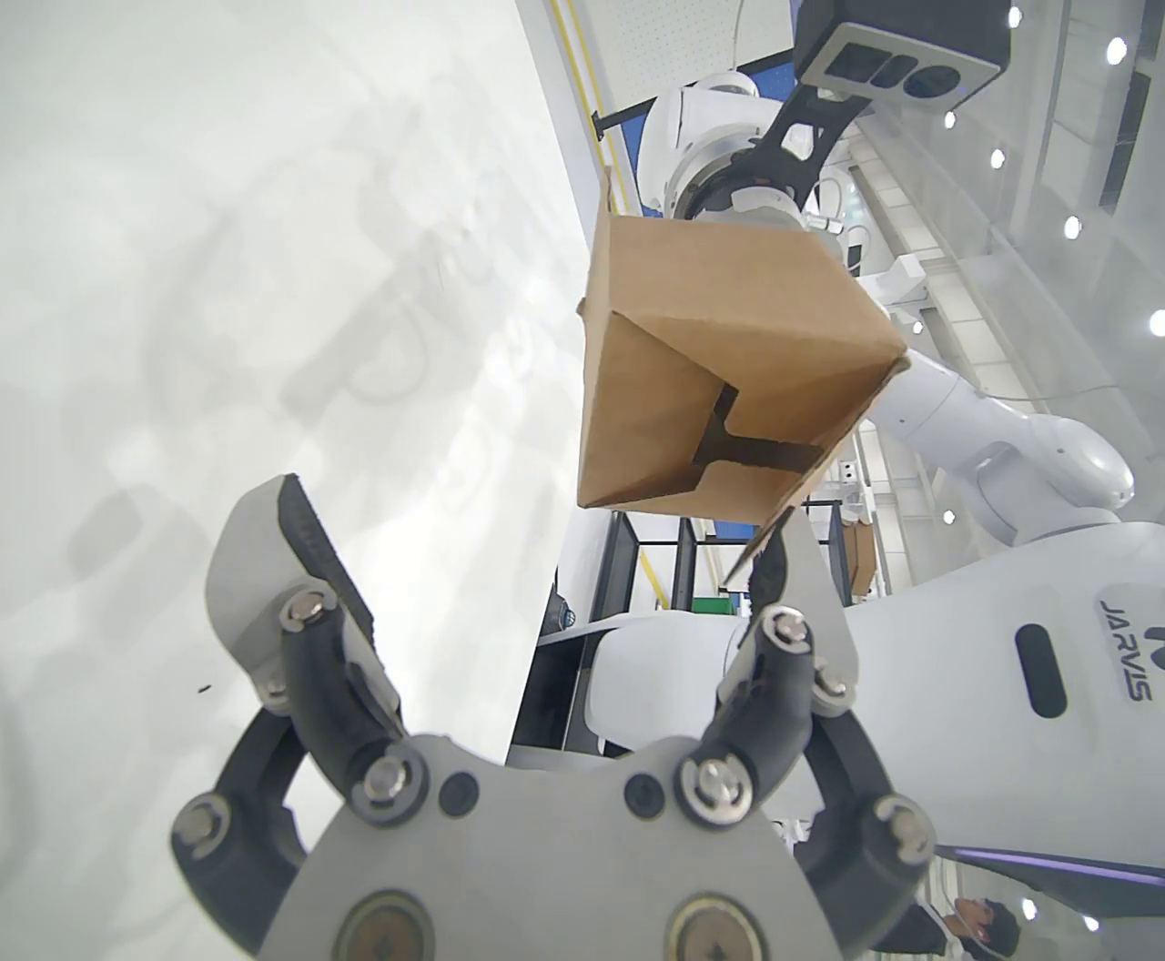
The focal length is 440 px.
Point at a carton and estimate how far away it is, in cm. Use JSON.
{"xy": [719, 364], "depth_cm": 12.0}
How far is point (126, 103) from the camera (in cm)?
14.0
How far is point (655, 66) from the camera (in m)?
2.20
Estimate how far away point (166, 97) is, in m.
0.15
